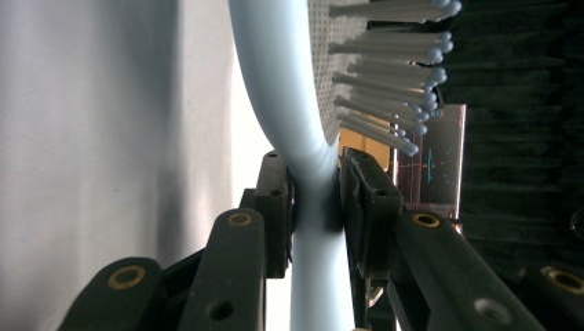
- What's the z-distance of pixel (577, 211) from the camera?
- 212 cm
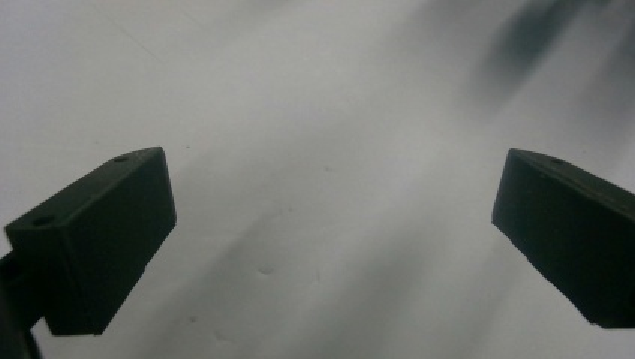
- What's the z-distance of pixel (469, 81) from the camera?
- 16 cm
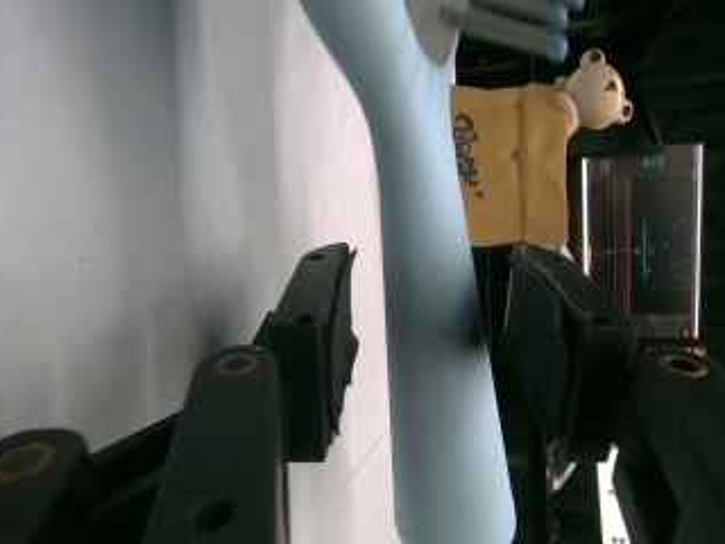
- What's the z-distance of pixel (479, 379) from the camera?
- 11 cm
